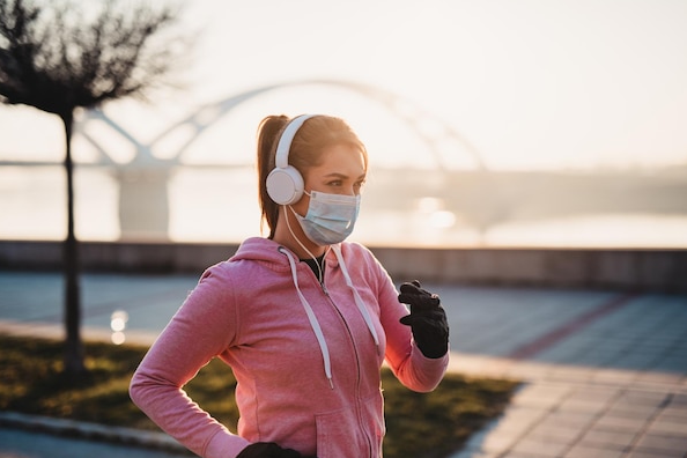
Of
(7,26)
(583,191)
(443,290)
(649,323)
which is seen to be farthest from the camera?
(583,191)

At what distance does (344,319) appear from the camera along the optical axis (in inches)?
76.8

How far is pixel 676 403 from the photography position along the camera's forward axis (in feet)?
19.4

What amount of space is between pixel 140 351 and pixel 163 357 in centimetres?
648

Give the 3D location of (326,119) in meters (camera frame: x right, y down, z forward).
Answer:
(-0.04, -0.27, 1.97)

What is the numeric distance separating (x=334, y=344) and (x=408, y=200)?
226ft

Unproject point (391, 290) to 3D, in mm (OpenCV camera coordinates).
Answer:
(136, 176, 2253)

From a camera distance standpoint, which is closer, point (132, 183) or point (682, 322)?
point (682, 322)

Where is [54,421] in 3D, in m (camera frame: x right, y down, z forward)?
(-2.15, 1.44, 5.92)

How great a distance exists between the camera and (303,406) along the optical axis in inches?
73.8

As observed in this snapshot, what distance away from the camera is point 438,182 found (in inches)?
2343

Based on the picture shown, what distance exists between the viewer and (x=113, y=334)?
9.22 metres

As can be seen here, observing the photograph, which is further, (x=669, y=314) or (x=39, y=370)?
(x=669, y=314)

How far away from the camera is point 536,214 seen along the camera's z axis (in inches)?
2085

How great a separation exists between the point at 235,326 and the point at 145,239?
608 inches

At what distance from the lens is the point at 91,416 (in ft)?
19.6

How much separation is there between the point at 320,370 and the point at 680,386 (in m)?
5.35

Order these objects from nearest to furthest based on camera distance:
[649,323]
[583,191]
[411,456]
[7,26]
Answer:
[411,456]
[7,26]
[649,323]
[583,191]

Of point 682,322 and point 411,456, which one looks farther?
point 682,322

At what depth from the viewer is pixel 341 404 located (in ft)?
6.27

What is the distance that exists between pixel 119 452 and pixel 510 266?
352 inches

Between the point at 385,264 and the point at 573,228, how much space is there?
26415mm

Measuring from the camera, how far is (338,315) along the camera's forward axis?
196 cm
